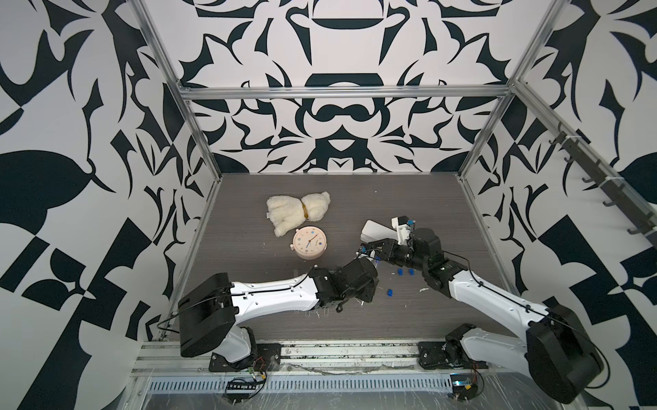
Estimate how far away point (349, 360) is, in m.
0.756
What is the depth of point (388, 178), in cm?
125.7
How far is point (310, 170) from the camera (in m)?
1.263
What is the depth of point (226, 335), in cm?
43.8
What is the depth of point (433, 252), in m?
0.648
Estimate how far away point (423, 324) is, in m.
0.820
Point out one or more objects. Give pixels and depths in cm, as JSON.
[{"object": "cream plush dog toy", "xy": [285, 213], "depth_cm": 96.4}, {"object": "aluminium base rail", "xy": [386, 359], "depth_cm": 75.6}, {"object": "pink round alarm clock", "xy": [309, 242], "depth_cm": 96.7}]
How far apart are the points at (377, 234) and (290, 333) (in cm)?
45.1
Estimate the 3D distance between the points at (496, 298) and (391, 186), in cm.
78.1
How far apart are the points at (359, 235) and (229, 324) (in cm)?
64.8
